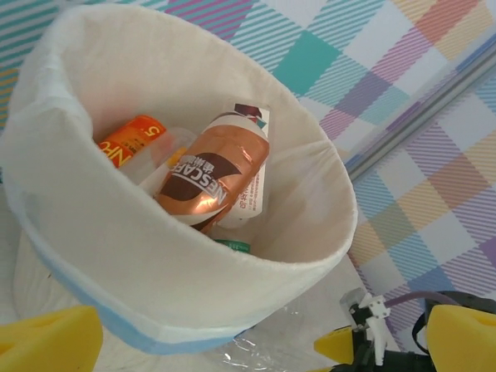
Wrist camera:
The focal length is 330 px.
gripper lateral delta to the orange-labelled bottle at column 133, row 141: left: 13 cm
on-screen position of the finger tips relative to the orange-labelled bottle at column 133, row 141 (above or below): below
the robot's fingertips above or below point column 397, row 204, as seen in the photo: below
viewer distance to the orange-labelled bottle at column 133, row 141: 32 cm
